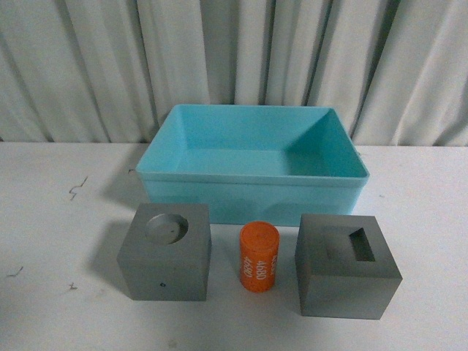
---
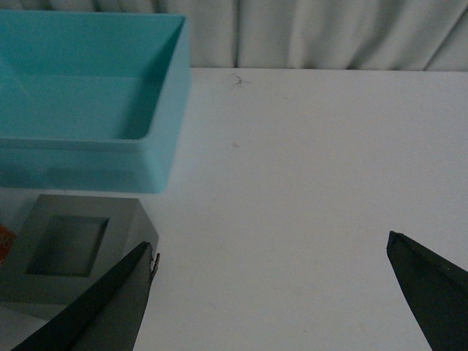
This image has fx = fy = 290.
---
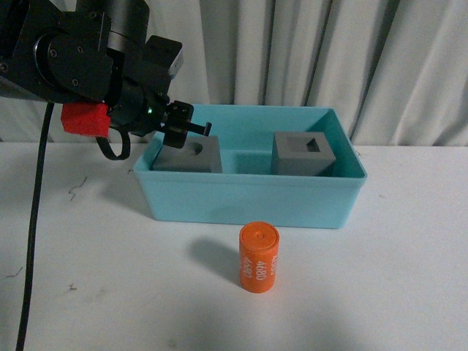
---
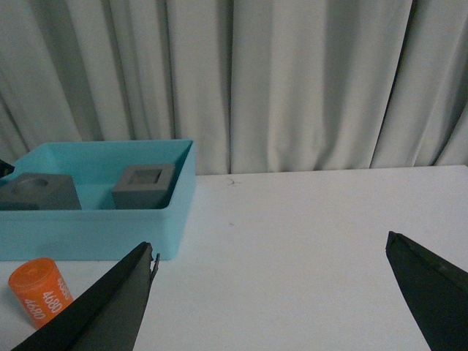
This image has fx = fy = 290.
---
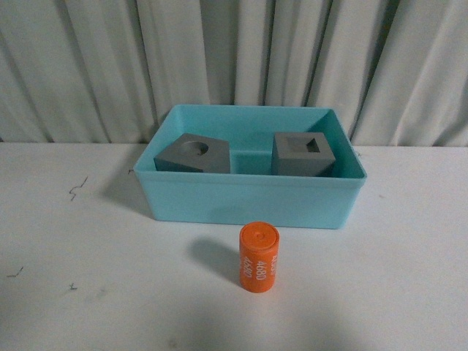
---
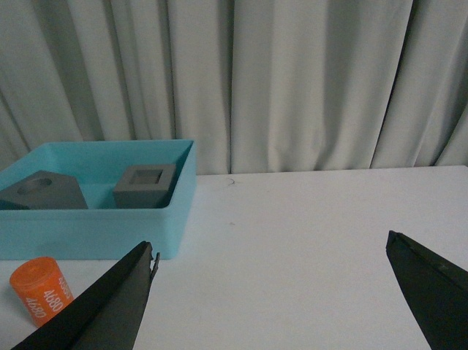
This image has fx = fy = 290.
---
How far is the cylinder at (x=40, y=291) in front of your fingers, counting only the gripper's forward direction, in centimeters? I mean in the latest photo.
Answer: 13.9
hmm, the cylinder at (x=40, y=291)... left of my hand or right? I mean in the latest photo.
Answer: left
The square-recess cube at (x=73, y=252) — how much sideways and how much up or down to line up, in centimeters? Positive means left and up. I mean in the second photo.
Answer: [13.7, -9.6]
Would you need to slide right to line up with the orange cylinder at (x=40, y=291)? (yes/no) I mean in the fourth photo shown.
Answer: No.
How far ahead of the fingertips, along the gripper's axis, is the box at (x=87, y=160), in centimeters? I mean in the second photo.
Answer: 18.4
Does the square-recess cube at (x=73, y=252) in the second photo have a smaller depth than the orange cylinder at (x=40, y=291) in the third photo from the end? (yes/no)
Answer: Yes.
